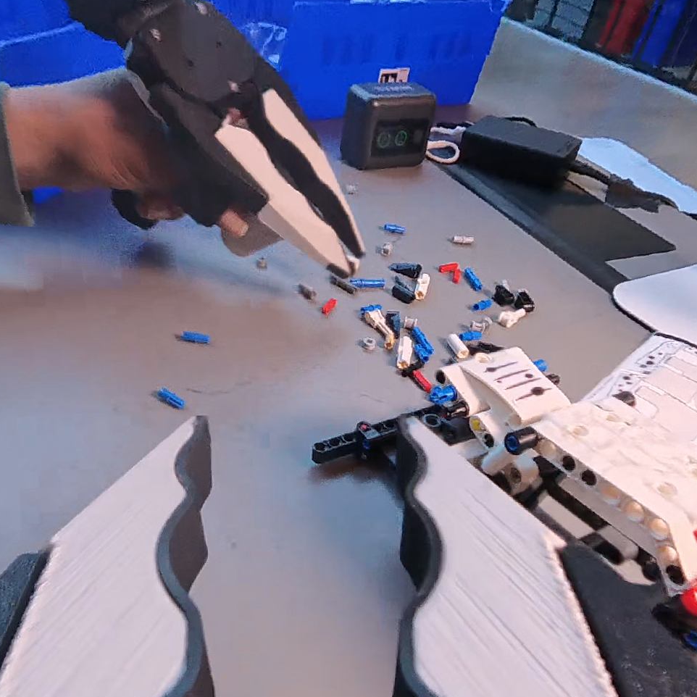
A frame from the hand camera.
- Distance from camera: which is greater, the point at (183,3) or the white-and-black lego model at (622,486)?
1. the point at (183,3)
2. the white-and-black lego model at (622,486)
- 1
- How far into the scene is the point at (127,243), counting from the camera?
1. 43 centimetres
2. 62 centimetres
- 1
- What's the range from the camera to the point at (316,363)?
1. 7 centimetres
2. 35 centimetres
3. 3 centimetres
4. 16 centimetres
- 2
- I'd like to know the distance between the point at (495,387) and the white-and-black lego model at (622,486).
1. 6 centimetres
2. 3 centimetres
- 1
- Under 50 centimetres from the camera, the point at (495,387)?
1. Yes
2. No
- 1
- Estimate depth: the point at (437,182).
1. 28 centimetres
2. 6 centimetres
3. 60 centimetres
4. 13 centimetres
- 3
